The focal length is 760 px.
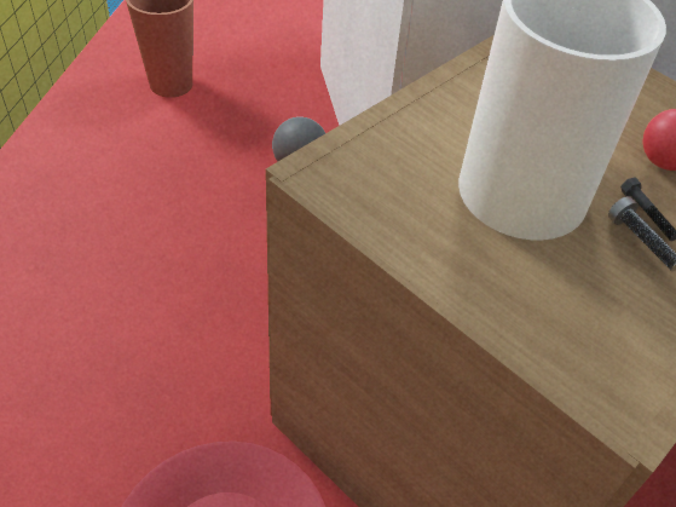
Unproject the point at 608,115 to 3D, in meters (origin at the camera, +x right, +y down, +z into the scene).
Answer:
(0.118, -0.060, 0.325)

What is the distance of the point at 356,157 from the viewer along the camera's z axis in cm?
41.5

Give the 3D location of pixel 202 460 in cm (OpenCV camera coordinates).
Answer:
(-9.8, 15.1, 55.8)

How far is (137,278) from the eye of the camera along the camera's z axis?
2.243ft

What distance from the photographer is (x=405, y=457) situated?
1.492 feet

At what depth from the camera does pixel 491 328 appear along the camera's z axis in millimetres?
345

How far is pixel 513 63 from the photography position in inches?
12.72

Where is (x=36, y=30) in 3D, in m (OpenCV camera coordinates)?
(-0.431, -0.319, 1.121)

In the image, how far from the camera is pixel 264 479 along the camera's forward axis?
555mm

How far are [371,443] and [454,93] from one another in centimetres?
22.3

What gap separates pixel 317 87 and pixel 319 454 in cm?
46.7

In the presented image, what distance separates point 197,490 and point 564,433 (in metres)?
0.316

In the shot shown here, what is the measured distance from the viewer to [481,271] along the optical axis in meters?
0.367

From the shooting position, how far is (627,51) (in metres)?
0.350

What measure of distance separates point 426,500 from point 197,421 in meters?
0.210

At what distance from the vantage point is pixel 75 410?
59.6cm

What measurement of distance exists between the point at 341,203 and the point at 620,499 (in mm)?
192
